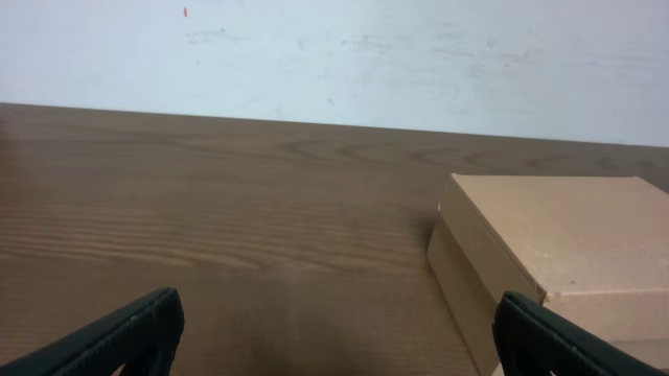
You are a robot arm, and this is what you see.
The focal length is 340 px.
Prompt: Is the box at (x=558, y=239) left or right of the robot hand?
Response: Right

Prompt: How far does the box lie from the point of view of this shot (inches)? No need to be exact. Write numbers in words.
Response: Nine inches

